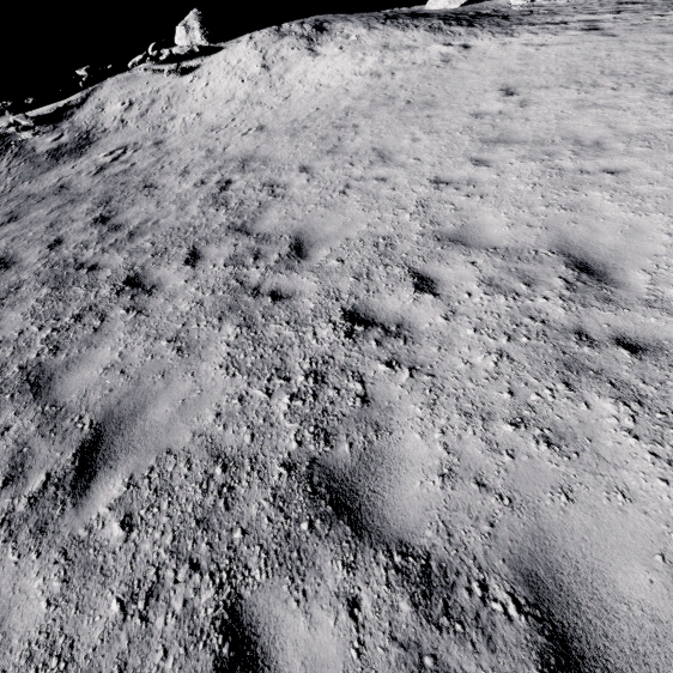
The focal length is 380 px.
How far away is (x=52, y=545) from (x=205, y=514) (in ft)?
4.05

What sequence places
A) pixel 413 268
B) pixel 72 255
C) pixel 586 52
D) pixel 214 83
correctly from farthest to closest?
pixel 214 83, pixel 586 52, pixel 72 255, pixel 413 268

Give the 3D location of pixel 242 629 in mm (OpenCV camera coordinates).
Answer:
(-598, 1873, 2505)

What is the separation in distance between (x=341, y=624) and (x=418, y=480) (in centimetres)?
108

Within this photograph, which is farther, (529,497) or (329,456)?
(329,456)

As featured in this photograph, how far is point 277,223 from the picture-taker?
7310 millimetres

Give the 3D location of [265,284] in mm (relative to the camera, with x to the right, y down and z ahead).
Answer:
(-1048, -777, 5697)

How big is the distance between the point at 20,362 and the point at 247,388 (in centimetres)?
341

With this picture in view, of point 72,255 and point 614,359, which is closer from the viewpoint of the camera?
point 614,359

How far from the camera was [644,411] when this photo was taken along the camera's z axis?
3084 millimetres

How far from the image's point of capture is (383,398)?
146 inches

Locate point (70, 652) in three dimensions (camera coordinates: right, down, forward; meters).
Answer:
(-1.72, 2.04, 2.57)

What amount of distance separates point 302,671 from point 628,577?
80.5 inches

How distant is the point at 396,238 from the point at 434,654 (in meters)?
5.06

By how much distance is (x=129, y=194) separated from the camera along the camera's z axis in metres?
10.7

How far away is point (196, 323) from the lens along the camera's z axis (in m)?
5.22

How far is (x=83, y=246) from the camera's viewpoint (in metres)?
8.18

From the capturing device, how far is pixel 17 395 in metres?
4.68

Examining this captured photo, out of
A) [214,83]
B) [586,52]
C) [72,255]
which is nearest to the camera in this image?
[72,255]

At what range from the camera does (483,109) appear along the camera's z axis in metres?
10.0

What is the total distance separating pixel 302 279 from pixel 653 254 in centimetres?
445

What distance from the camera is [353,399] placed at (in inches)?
148

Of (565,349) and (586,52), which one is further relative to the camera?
(586,52)
